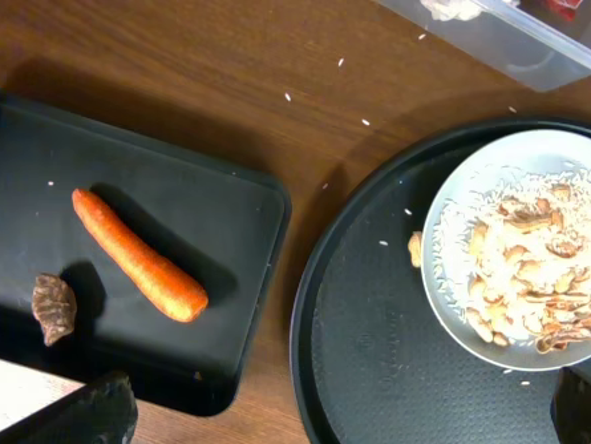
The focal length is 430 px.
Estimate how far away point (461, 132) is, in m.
0.327
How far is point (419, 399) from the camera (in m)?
0.359
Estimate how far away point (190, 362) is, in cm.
35.4
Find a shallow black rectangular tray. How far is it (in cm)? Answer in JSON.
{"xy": [1, 173], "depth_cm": 33.8}
